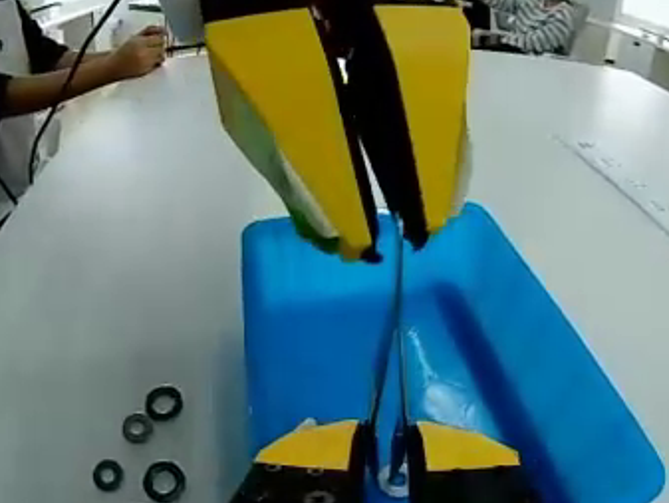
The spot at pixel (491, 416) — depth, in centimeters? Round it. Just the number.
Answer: 17
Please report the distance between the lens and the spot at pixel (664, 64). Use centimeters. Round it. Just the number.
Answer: 203
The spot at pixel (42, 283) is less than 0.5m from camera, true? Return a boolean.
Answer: true
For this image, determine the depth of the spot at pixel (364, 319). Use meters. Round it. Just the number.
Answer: 0.21
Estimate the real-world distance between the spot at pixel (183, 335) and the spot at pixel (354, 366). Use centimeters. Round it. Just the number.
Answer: 9
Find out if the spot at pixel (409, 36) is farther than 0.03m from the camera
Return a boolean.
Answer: true
